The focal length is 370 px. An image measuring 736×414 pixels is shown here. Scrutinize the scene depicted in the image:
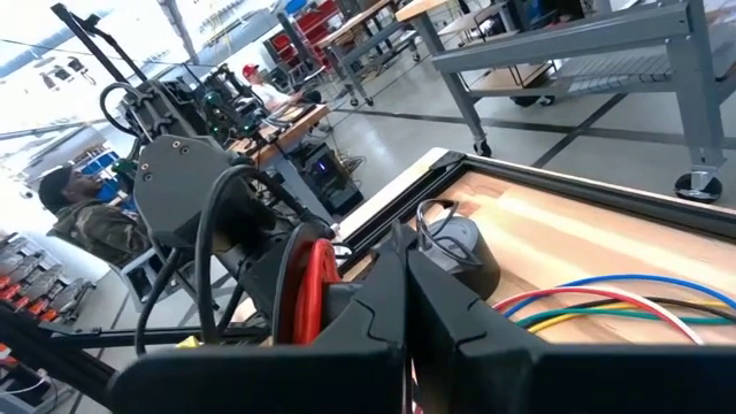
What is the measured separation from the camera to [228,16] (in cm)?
471.3

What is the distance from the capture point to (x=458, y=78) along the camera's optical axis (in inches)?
78.30

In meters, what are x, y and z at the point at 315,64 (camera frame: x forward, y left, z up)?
(5.206, 0.713, 1.954)

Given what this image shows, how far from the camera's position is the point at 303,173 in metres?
2.603

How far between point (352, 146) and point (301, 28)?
2.167 m

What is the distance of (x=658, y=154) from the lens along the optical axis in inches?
61.06

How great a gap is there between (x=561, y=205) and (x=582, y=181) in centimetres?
4.2

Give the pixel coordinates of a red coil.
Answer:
(305, 282)

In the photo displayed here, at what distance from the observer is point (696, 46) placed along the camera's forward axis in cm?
99.3

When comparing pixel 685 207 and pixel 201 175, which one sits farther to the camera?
pixel 685 207

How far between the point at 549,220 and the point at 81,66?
547.1 centimetres

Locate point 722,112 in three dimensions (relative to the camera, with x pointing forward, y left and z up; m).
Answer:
(1.520, -1.472, 0.379)

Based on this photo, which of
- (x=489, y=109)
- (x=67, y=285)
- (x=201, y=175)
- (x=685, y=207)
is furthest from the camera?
(x=67, y=285)

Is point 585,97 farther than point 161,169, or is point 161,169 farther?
point 585,97

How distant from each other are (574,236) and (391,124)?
140.16 inches

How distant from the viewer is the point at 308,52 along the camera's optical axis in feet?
16.833

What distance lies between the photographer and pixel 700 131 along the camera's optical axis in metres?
1.136

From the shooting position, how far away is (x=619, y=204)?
0.452 meters
